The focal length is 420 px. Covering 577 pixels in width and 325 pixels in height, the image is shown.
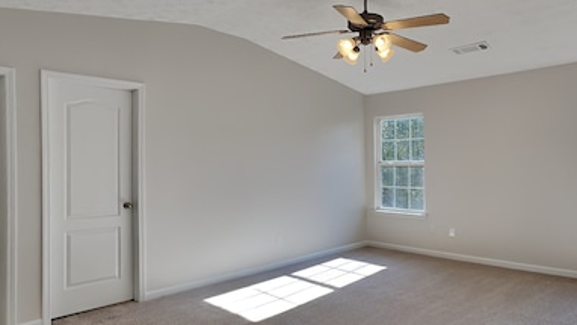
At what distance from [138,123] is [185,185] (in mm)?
776

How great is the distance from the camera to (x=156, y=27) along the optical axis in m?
4.31

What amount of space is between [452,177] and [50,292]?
4.70 m

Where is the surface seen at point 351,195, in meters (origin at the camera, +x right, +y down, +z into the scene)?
(0.98, 0.51, 6.31)

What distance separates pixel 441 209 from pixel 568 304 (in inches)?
87.0

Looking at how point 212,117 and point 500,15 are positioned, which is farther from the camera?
point 212,117

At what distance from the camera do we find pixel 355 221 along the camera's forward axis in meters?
6.40

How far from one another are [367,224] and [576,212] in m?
2.96

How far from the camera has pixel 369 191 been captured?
21.6 feet

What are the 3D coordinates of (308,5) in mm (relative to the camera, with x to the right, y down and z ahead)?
(204, -1417, 3832)

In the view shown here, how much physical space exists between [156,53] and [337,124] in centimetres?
277

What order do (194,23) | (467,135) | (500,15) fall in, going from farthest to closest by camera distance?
(467,135) → (194,23) → (500,15)

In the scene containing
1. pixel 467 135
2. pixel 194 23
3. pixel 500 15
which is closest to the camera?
pixel 500 15

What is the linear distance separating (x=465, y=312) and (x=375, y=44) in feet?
7.92

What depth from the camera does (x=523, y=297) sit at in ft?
12.6

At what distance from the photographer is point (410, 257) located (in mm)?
5638

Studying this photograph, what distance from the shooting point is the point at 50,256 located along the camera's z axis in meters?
3.73

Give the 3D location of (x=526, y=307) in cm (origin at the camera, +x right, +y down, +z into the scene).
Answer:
(216, 131, 357)

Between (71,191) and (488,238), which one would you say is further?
(488,238)

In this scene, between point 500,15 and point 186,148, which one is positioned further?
point 186,148

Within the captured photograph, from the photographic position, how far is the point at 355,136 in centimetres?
642

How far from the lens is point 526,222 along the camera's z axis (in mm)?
4807

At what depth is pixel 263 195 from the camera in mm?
5176
